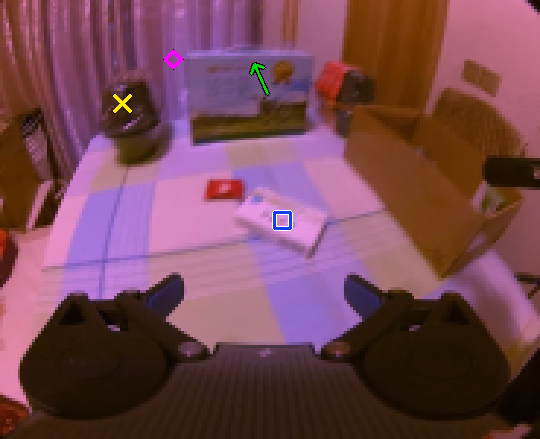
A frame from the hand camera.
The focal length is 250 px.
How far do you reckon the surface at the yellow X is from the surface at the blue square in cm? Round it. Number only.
35
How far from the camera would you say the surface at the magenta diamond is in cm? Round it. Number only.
104
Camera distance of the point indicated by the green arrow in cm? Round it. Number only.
44
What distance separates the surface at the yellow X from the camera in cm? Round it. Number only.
37
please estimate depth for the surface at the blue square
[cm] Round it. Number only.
36
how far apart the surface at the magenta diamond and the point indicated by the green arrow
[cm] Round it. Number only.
89
